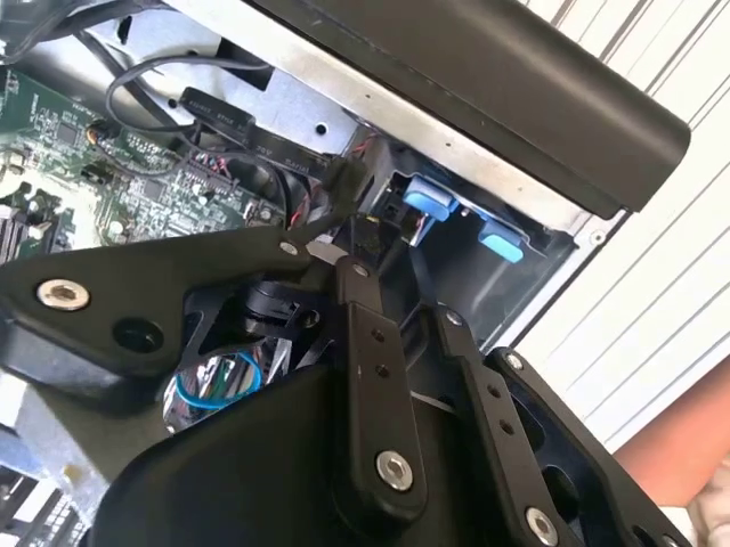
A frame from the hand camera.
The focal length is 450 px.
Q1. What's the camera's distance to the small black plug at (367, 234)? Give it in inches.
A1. About 5.7 in

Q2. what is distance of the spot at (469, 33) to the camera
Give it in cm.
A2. About 12.3 cm

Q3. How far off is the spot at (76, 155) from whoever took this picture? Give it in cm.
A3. About 28.6 cm

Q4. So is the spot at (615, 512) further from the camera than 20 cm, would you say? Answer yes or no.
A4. No

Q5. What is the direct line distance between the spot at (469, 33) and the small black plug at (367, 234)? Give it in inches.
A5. About 2.5 in

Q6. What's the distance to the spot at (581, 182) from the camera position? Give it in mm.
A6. About 142 mm

